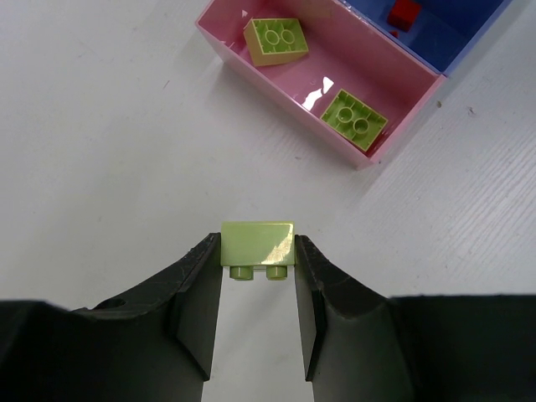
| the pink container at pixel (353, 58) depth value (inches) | 11 |
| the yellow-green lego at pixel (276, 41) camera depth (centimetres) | 28 |
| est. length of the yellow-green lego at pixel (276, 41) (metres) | 0.05 |
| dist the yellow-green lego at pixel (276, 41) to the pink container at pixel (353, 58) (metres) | 0.07 |
